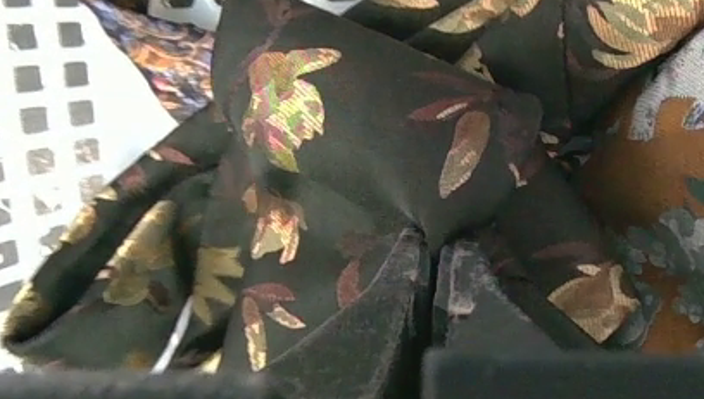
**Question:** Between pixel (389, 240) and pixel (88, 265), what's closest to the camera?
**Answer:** Pixel (389, 240).

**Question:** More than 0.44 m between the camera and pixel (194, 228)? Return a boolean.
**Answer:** False

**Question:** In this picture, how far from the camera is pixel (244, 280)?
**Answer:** 0.180 m.

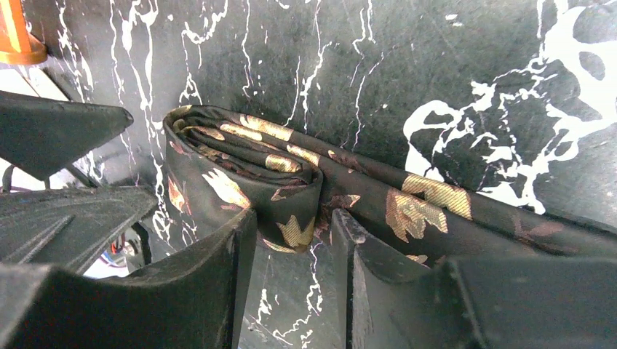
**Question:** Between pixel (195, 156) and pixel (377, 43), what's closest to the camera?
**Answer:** Pixel (377, 43).

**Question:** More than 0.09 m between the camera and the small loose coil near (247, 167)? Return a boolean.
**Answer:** True

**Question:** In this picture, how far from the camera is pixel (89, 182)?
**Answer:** 0.386 m.

